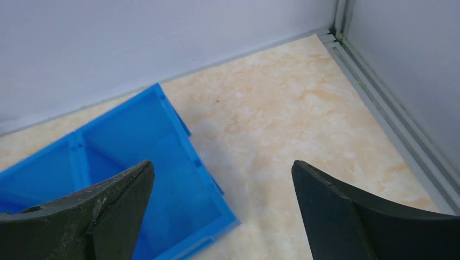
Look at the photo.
Q1. Looking at this frame, how far are the fingertips from the blue bin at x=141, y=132, in cm? Leave out the unit.
A1. 29.4

